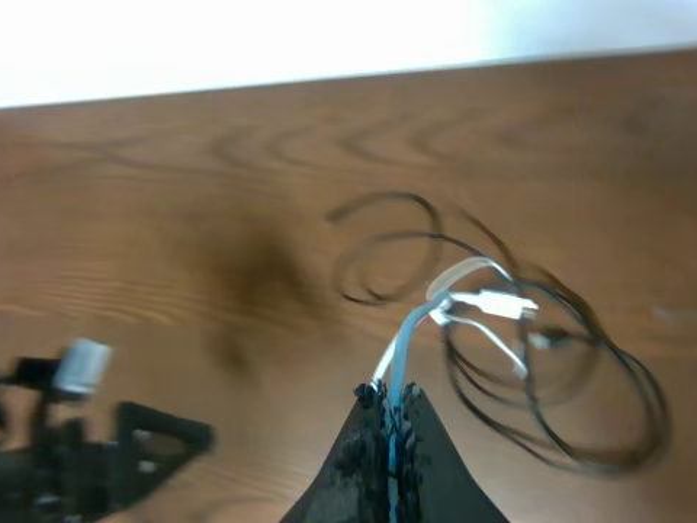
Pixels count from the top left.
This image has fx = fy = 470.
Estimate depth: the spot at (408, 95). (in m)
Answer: Depth: 0.601 m.
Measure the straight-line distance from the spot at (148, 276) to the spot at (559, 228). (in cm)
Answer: Somewhere around 52.6 cm.
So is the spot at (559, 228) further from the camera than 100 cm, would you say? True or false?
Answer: False
